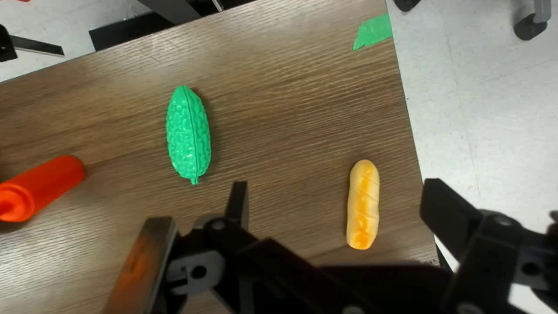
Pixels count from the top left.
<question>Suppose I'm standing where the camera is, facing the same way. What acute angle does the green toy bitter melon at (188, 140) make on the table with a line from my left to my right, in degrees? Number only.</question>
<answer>86</answer>
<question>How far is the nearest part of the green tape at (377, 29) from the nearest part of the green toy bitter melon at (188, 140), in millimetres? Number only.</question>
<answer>163</answer>
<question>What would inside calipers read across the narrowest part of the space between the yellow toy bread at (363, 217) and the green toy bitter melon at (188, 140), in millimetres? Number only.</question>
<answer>150</answer>
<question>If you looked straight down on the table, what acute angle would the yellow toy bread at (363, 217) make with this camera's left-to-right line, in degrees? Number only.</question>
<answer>87</answer>
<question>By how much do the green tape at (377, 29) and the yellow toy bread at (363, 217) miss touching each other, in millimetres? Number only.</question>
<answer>115</answer>
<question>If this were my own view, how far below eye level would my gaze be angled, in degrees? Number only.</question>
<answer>78</answer>
